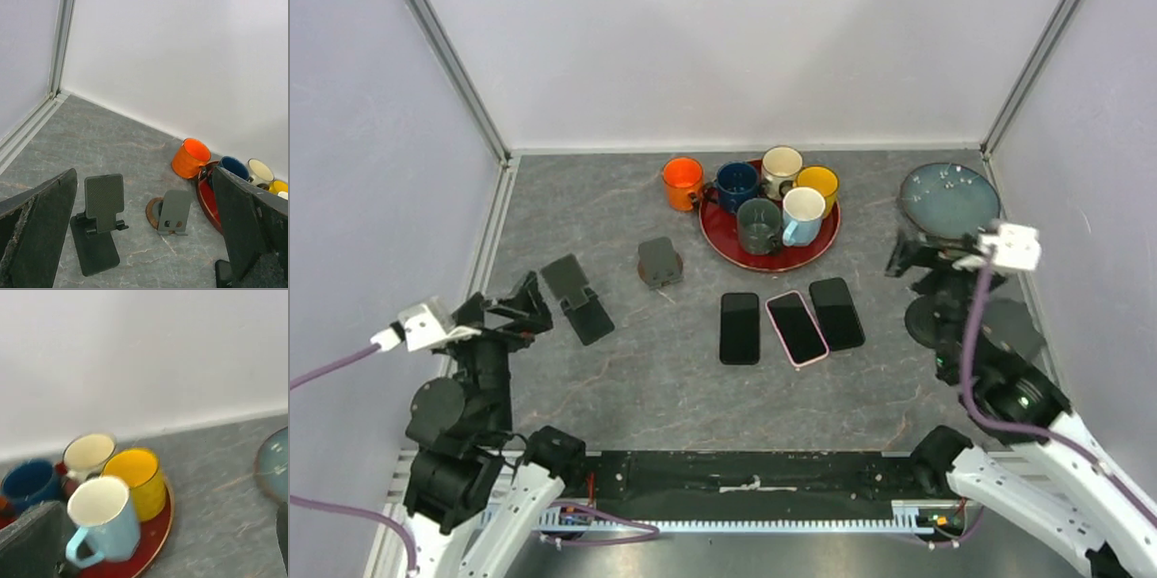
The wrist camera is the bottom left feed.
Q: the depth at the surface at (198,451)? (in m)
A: approximately 0.693 metres
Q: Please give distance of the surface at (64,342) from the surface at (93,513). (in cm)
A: approximately 32.8 centimetres
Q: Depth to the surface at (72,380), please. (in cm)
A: approximately 72.1 centimetres
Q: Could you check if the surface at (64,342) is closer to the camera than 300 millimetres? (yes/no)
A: no
